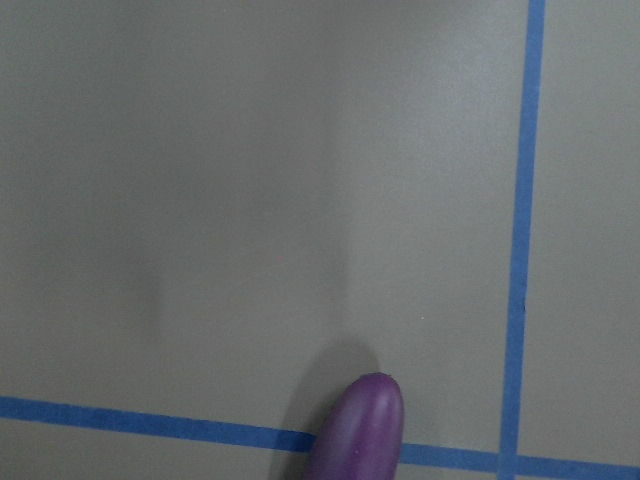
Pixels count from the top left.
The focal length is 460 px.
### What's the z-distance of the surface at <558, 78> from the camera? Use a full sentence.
From where the picture was taken, the surface at <558, 78> is about 10.5 inches away.

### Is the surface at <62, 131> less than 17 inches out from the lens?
yes

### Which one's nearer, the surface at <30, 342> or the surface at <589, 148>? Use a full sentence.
Of the surface at <30, 342> and the surface at <589, 148>, nearest the camera position is the surface at <30, 342>.

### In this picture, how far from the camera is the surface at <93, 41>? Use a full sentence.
The camera sees the surface at <93, 41> at a depth of 9.6 inches.

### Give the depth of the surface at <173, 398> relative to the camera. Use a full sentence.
The distance between the lens and the surface at <173, 398> is 9.1 inches.

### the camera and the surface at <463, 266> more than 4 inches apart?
yes

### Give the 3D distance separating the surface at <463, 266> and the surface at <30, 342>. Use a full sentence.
The surface at <463, 266> and the surface at <30, 342> are 8.8 inches apart.

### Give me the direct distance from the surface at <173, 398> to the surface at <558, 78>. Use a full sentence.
Taking depth into account, the surface at <173, 398> and the surface at <558, 78> are 10.8 inches apart.

